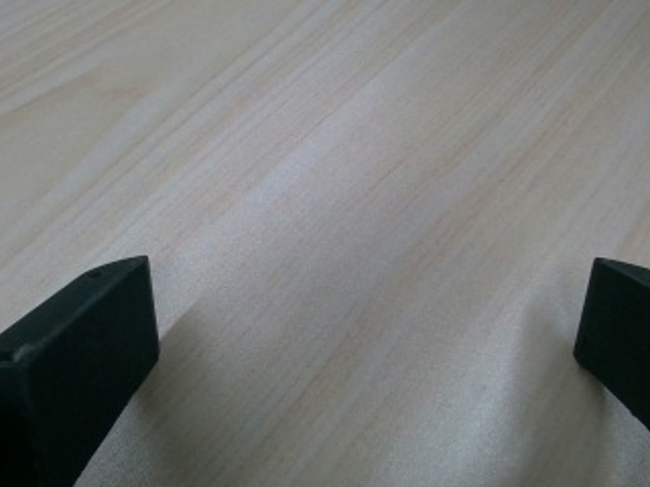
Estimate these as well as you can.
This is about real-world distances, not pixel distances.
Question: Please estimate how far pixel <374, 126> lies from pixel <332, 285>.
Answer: Around 5.7 centimetres.

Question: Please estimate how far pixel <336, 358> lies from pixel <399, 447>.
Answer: Around 2.5 centimetres.

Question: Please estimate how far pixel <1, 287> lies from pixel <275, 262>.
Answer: Around 7.6 centimetres.

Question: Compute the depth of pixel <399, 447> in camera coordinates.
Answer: The depth is 10.1 centimetres.

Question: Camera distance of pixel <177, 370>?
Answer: Approximately 11.0 centimetres.

